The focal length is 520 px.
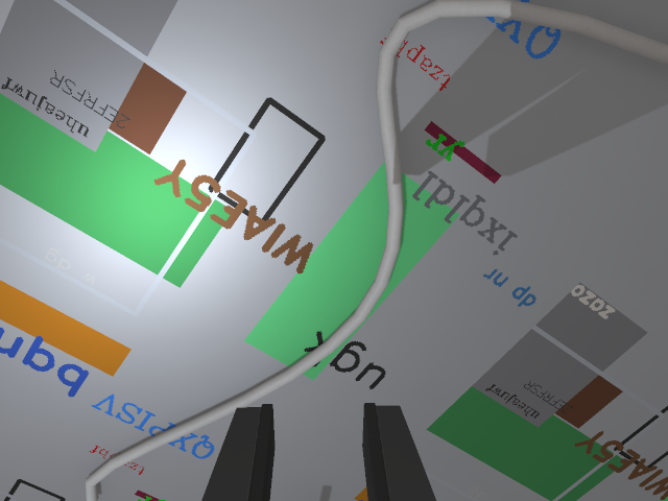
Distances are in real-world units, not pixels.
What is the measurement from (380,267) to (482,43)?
0.08m

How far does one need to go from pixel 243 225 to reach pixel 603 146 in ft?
0.41

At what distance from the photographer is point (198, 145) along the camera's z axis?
17.3 centimetres

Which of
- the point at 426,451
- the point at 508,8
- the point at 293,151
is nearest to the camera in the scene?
the point at 508,8

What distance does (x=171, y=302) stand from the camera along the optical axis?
199 mm

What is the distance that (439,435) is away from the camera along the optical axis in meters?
0.23

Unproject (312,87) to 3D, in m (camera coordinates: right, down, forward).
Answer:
(-0.007, -0.052, 0.166)

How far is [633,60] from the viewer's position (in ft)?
0.54

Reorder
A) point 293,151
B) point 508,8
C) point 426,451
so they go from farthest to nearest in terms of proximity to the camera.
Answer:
point 426,451
point 293,151
point 508,8

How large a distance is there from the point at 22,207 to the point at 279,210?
89 mm

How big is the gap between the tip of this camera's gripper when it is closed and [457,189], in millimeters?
103

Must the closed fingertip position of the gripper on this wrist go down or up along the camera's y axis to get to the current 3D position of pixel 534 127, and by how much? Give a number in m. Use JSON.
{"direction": "up", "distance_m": 0.076}

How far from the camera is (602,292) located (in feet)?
0.65

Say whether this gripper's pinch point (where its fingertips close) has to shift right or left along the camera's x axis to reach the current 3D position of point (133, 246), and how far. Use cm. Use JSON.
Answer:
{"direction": "left", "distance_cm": 6.9}

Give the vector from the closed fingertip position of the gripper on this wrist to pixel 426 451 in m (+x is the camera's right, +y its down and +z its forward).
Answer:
(0.044, 0.053, 0.124)

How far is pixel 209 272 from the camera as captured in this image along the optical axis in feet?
0.64

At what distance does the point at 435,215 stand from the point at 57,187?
13.0 centimetres

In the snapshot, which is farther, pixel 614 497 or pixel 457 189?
pixel 614 497

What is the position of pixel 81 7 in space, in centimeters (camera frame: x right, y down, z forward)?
(-7.5, -7.2, 15.5)

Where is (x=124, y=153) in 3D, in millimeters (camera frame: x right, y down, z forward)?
(-69, -32, 174)

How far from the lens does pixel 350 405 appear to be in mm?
221

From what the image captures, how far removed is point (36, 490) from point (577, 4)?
290 millimetres

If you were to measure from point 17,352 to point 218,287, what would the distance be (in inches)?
3.43

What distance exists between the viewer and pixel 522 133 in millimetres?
173

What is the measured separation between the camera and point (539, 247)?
191 mm
